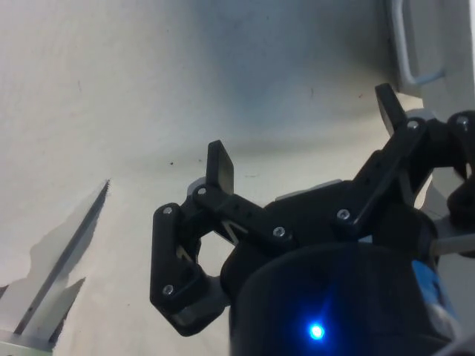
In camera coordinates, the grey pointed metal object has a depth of 49.5 cm.
